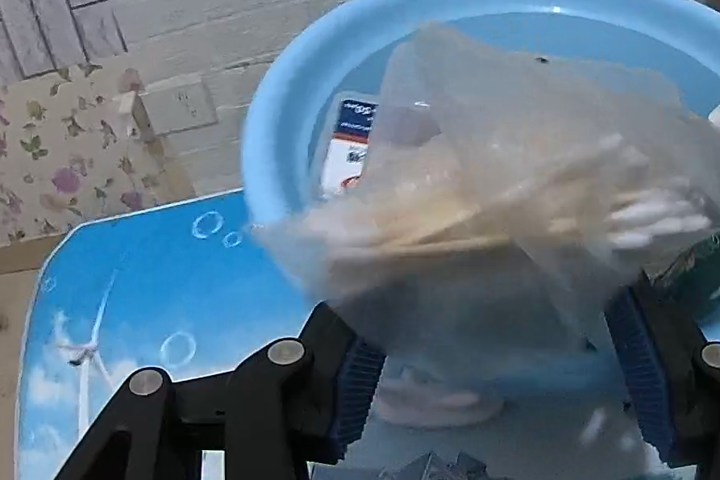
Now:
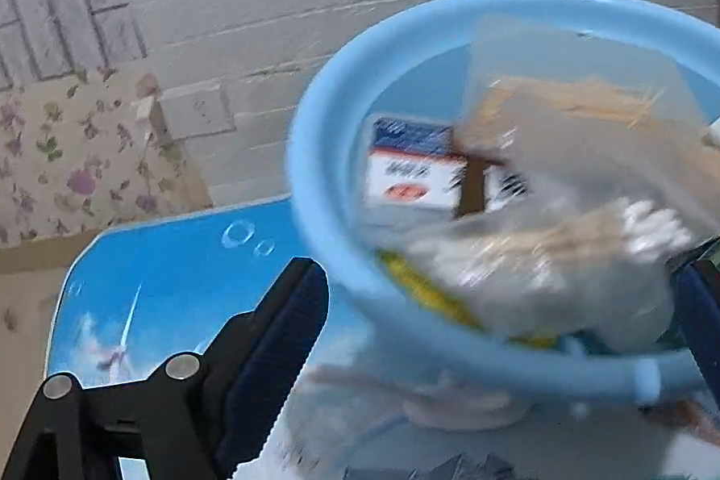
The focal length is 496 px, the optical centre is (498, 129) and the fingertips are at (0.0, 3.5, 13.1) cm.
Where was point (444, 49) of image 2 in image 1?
[412, 29]
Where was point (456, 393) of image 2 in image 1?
[423, 388]
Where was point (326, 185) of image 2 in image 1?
[280, 168]
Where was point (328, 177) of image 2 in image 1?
[284, 159]
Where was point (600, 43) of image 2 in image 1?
[573, 21]
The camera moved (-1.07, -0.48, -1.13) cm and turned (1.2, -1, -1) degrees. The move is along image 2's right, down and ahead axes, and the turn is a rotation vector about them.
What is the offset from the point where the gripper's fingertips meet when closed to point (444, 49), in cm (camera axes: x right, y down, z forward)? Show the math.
Same point in image 1: (412, 29)
Lens distortion: small
With the camera's turn undone = (412, 29) rotated by (-1.2, 1, 1) degrees = (423, 39)
Disparity in x = 423 − 444 = -21 px
Pixels from centre = 423 − 498 = -75 px
Depth = (focal length × move right − pixels from centre × move ahead) / disparity = (496 × (-1.07) − (-75) × (-1.13)) / (-21) = (-530.72 − 84.75) / (-21) = -615.47 / (-21) = 29.3 cm
Right of the camera = (x − centre x) × depth / focal length = (444 − 498) × 29.3 / 496 = -3.2 cm
Down from the camera = (y − centre y) × depth / focal length = (49 − 129) × 29.3 / 496 = -4.7 cm
Offset = (right, down, depth) − fingertips = (-3.2, -4.7, 29.3) − (0.0, 3.5, 13.1) = (-3.2, -8.2, 16.2) cm
Is that point where the fingertips would close? no
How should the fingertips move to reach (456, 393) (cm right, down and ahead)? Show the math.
Same point in image 1: (423, 388)
Lens distortion: too large to triangulate
Depth by eye ≈ 20.0 cm
Right of the camera ≈ -1.9 cm
Down from the camera ≈ 11.9 cm
Offset = (right, down, depth) − fingertips = (-1.9, 11.9, 20.0) − (0.0, 3.5, 13.1) = (-1.9, 8.4, 6.9) cm
Is that point where the fingertips would close? no
